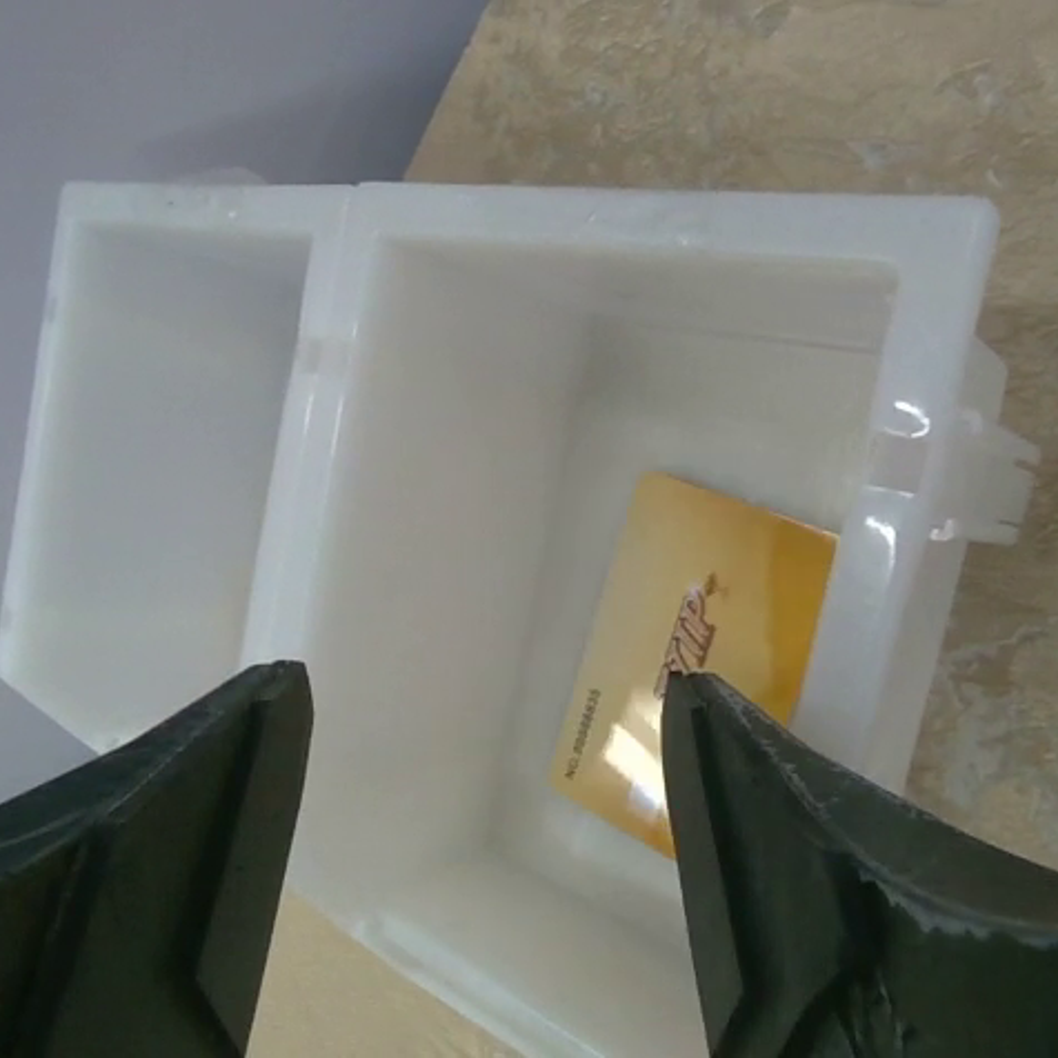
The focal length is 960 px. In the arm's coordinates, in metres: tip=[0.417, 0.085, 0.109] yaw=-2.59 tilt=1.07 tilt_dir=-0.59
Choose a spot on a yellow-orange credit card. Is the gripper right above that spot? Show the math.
Yellow-orange credit card: at (699, 647)
Spot straight below the gripper: (736, 663)
Gap right in the picture ≈ -0.008 m
Gap up in the picture ≈ 0.004 m
Picture right, in the arm's axes = (cos(yaw), sin(yaw)) = (cos(-2.59), sin(-2.59)) = (-0.852, -0.524)
Picture up, in the arm's axes = (-sin(yaw), cos(yaw)) = (0.524, -0.852)
Move = gap right × picture right + gap up × picture up = -0.008 × (-0.852, -0.524) + 0.004 × (0.524, -0.852) = (0.009, 0.001) m
Target = tip + move = (0.417, 0.085) + (0.009, 0.001) = (0.426, 0.086) m
Length of the move = √(0.009² + 0.001²) = 0.009 m
Lined up (within 0.02 m)? 0.009 < 0.02, so yes
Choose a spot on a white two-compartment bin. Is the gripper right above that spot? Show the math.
White two-compartment bin: at (645, 214)
Spot straight below the gripper: (736, 663)
Gap right in the picture ≈ 0.021 m (measured in the arm's xy plane; from this camera angle, the point appears left of the landing spot)
Gap up in the picture ≈ 0.075 m
Picture right, in the arm's axes = (cos(yaw), sin(yaw)) = (cos(-2.59), sin(-2.59)) = (-0.852, -0.524)
Picture up, in the arm's axes = (-sin(yaw), cos(yaw)) = (0.524, -0.852)
Move = gap right × picture right + gap up × picture up = 0.021 × (-0.852, -0.524) + 0.075 × (0.524, -0.852) = (0.021, -0.075) m
Target = tip + move = (0.417, 0.085) + (0.021, -0.075) = (0.438, 0.010) m
Length of the move = √(0.021² + (-0.075)²) = 0.078 m
Lined up (within 0.02 m)? 0.078 ≥ 0.02, so no
